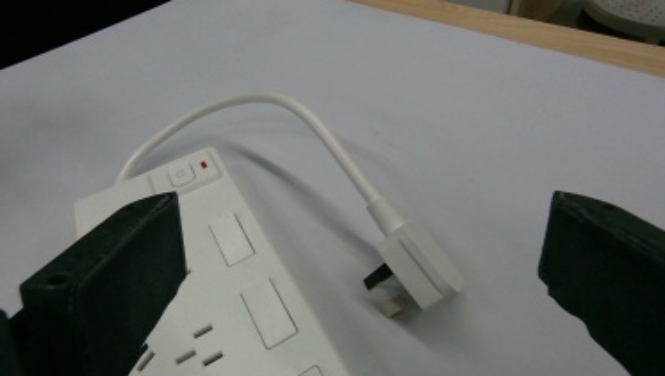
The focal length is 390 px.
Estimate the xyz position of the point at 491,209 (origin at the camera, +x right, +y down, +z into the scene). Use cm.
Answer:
(8.8, 1.2, 21.7)

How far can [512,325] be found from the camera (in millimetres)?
172

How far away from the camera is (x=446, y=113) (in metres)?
0.280

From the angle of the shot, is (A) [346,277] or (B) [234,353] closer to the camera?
(B) [234,353]

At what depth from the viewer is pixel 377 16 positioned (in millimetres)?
401

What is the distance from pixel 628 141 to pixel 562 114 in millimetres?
42

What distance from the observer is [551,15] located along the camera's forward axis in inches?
63.76

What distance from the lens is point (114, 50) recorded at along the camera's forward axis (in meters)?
0.400

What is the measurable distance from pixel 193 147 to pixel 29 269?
121mm

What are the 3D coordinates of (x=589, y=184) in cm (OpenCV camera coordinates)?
(14.8, -0.2, 22.4)

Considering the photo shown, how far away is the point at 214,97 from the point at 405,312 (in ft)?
0.768

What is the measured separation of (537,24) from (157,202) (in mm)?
445

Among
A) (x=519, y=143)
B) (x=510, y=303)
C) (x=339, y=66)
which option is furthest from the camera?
(x=339, y=66)

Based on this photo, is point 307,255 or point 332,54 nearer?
point 307,255

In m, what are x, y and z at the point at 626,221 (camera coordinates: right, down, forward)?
(0.058, 0.007, 0.076)

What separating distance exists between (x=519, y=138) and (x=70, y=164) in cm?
31.3

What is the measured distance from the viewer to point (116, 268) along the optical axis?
2.63 inches

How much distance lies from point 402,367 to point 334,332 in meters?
0.033

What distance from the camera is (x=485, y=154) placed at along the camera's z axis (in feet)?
0.811

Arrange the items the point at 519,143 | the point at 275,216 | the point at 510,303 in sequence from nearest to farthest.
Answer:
the point at 510,303 → the point at 275,216 → the point at 519,143

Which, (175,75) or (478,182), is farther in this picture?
(175,75)

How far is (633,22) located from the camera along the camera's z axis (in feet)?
4.503

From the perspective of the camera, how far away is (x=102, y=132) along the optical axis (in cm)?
29.9
